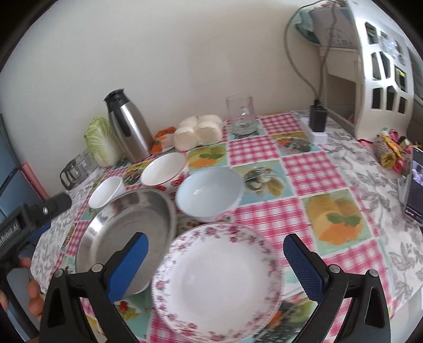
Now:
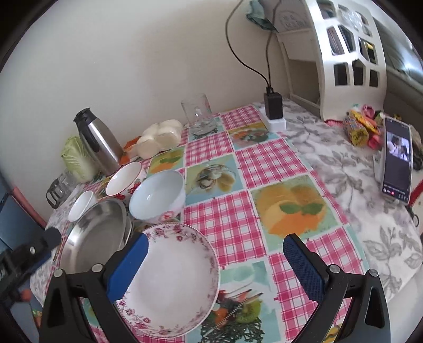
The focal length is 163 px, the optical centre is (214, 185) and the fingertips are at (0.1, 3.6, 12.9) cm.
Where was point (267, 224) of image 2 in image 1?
[317, 231]
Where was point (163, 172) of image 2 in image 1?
[210, 168]
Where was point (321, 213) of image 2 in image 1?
[359, 225]
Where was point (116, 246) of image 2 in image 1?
[155, 240]
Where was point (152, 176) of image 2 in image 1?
[199, 171]
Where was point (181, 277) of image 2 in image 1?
[235, 280]
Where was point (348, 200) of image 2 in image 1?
[379, 216]
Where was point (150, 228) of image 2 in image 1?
[201, 226]
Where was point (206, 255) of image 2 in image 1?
[265, 258]
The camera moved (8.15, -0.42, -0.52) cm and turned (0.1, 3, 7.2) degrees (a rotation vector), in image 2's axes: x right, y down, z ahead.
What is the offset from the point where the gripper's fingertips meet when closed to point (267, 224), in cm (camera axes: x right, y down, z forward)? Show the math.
In image 1: (317, 231)
Lens distortion: too large to triangulate
Depth ≈ 22.7 cm
Right of the camera ≈ 7.9 cm
Down from the camera ≈ 5.7 cm
From the fingertips = (right, down, depth) - fingertips = (7.9, 5.7, 22.7) - (0.1, 3.6, 12.9) = (7.8, 2.1, 9.8) cm
Between the fingers? no
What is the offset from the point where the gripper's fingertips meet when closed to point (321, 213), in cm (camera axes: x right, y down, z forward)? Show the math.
In image 1: (359, 225)
Lens distortion: too large to triangulate
Depth ≈ 20.5 cm
Right of the camera ≈ 16.1 cm
Down from the camera ≈ 4.1 cm
From the fingertips = (right, down, depth) - fingertips = (16.1, 4.1, 20.5) - (0.1, 3.6, 12.9) = (16.0, 0.5, 7.6) cm
Between the fingers? no
